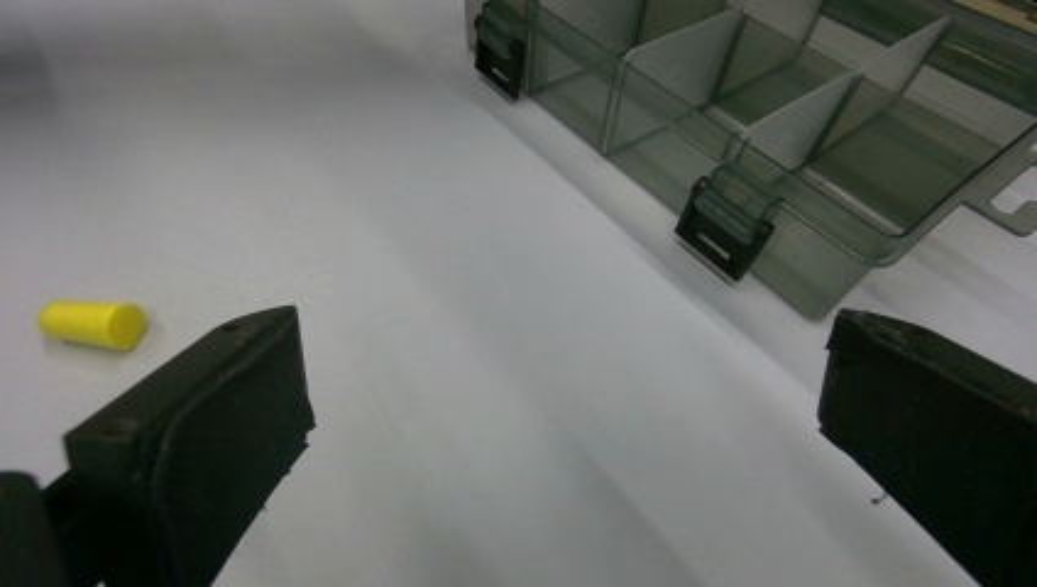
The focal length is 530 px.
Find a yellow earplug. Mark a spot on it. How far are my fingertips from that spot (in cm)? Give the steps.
Where the fingertips would meet: at (559, 324), depth ≈ 11.2 cm
Yellow earplug: at (106, 324), depth ≈ 13.9 cm
Forward = object depth - fingertip depth = 13.9 - 11.2 = 2.7 cm
Right of the fingertips ≈ -11.7 cm
Down from the fingertips ≈ 0.2 cm
Total distance = √(forward² + right² + down²) = √(2.7² + (-11.7)² + 0.2²) = 12.0 cm
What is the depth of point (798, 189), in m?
0.14
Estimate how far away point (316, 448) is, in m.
0.14
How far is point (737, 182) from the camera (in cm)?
15.3
